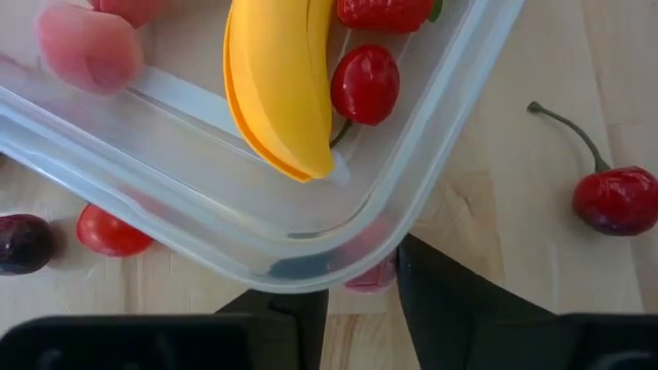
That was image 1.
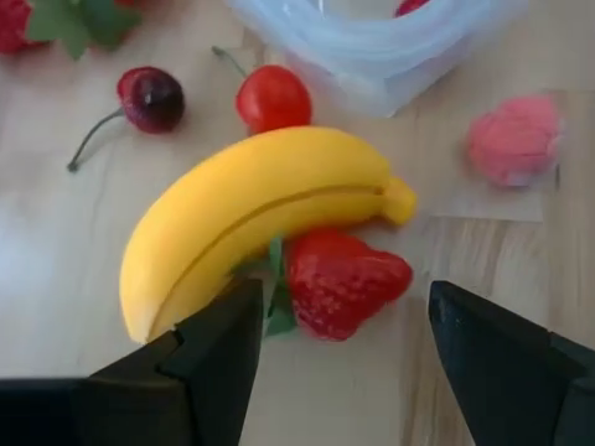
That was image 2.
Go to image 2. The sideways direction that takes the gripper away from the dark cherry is right.
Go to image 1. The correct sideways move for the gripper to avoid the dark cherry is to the right.
